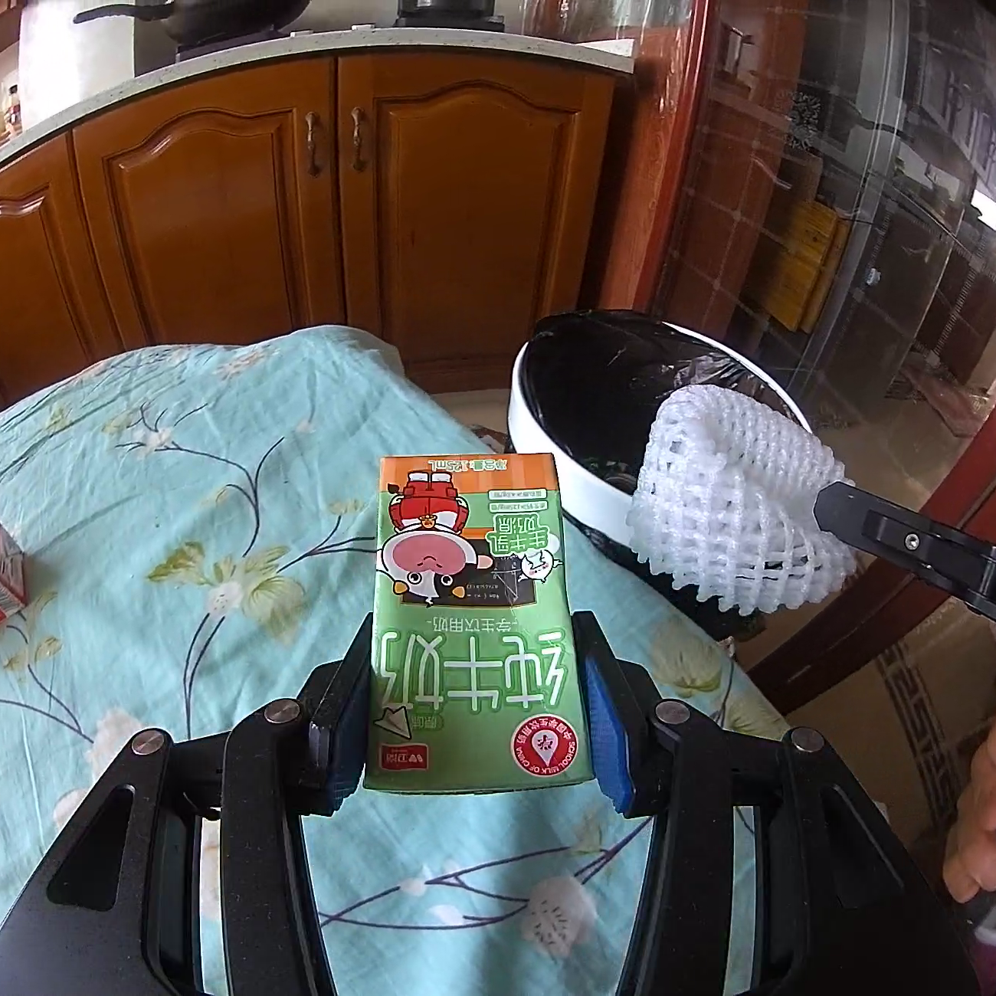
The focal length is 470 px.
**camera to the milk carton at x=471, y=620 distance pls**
about 9.6 centimetres

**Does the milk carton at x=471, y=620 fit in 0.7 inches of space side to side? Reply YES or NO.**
NO

